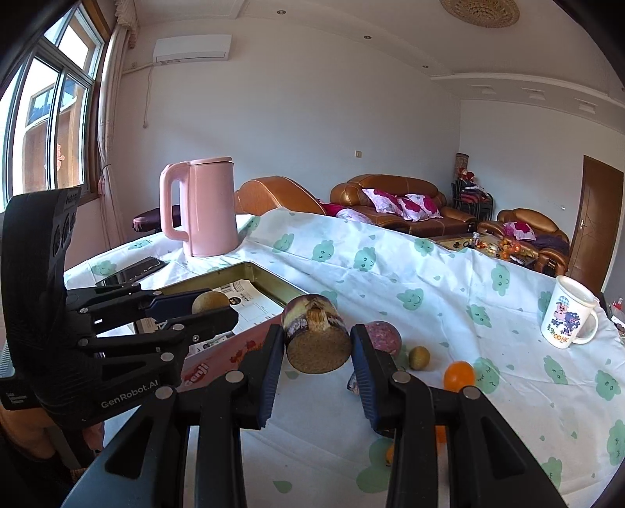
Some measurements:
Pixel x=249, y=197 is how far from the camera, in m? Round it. Somewhere near 1.6 meters.
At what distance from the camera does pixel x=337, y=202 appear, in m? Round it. Roughly 2.6 meters from the viewpoint.
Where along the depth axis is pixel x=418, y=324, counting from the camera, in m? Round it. Looks like 0.3 meters.
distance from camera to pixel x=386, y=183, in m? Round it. 2.8 meters from the camera.
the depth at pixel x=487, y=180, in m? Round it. That's 3.3 meters.
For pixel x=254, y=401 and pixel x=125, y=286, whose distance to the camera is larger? It would be pixel x=125, y=286.
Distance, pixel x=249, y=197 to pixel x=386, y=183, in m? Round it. About 1.9 meters, straight-line.
